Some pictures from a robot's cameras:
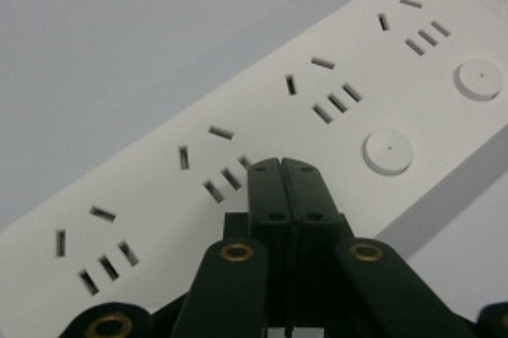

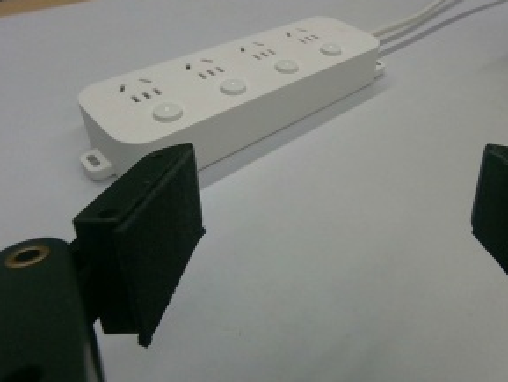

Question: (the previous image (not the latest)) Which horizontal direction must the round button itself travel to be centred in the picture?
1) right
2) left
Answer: 2

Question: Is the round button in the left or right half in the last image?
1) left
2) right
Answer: 1

